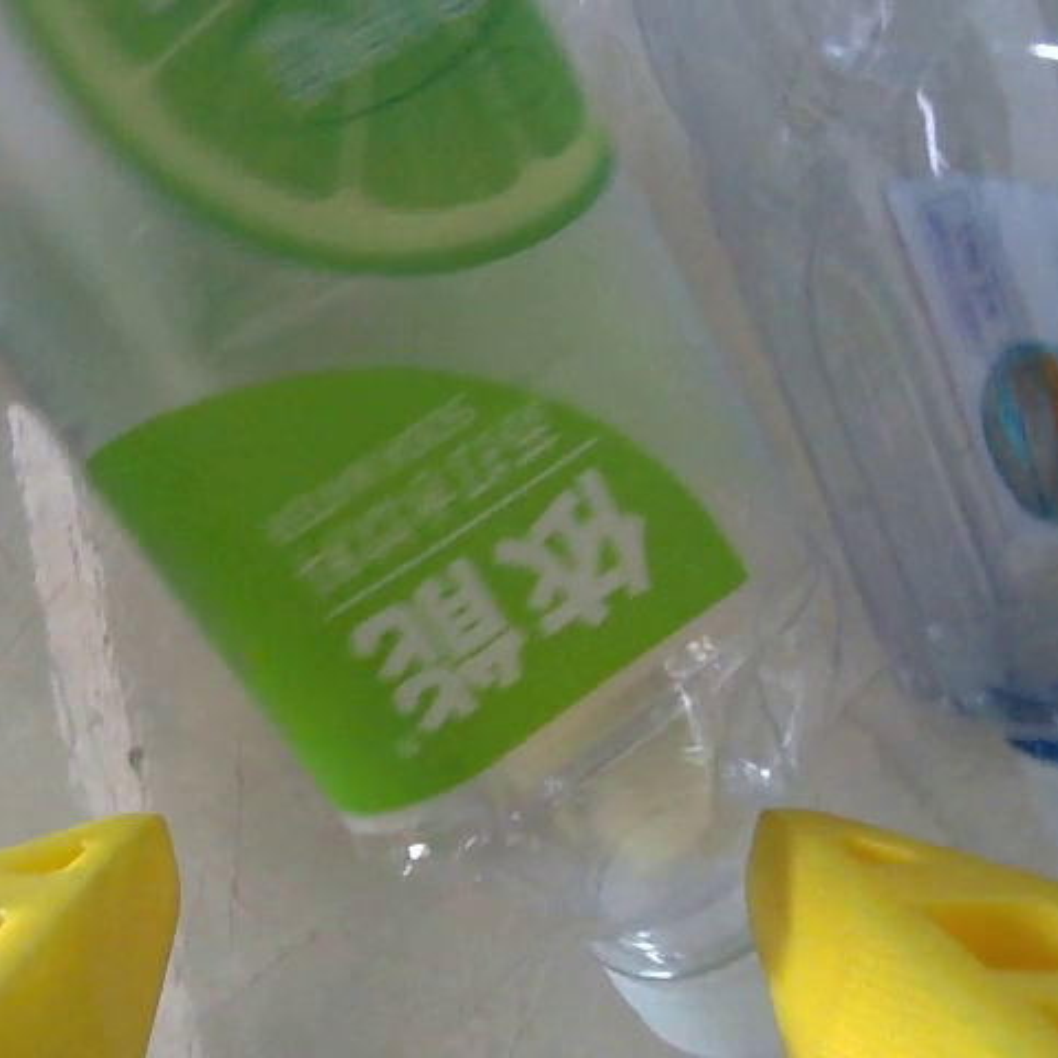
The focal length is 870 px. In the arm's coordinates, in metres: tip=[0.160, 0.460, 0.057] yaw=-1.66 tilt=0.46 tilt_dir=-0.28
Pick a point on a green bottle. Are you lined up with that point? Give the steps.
Green bottle: at (413, 554)
Going straight down, the gripper lands at: (432, 753)
Gap right in the picture: about -0.006 m
Gap up in the picture: about 0.034 m
Picture right, in the arm's axes = (cos(yaw), sin(yaw)) = (cos(-1.66), sin(-1.66)) = (-0.089, -0.996)
Picture up, in the arm's axes = (-sin(yaw), cos(yaw)) = (0.996, -0.089)
Move = gap right * picture right + gap up * picture up = -0.006 * (-0.089, -0.996) + 0.034 * (0.996, -0.089) = (0.034, 0.003) m
Target = tip + move = (0.160, 0.460) + (0.034, 0.003) = (0.194, 0.463) m
Distance to move = sqrt(0.034^2 + 0.003^2) = 0.034 m
Lined up (within 0.02 m)? 0.034 >= 0.02, so no
